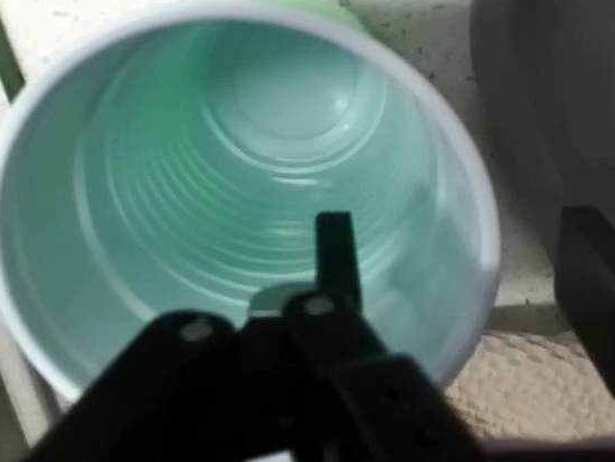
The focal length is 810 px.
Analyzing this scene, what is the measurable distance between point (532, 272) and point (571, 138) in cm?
4.8

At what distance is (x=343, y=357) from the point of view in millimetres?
113

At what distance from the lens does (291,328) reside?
0.121 metres

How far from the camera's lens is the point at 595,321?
0.148 meters

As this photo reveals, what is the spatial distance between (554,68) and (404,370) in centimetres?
16.4

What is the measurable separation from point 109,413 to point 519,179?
0.571 feet

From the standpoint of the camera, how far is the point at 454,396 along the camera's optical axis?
0.821 feet

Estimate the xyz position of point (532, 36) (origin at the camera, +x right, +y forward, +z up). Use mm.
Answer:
(66, 233, 57)

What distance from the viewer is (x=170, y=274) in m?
0.195

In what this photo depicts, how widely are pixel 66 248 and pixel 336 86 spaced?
96 millimetres

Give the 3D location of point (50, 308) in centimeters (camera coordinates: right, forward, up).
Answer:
(-5.1, 16.4, -1.5)

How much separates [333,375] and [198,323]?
2.8 cm

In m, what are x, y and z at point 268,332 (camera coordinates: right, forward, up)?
(-0.006, 0.129, -0.016)

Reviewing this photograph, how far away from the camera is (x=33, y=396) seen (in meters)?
0.311

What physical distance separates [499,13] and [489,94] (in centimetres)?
2.4

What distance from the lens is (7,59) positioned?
0.253m

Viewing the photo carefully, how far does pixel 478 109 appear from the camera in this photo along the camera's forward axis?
0.816 feet

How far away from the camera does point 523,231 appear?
0.263 m
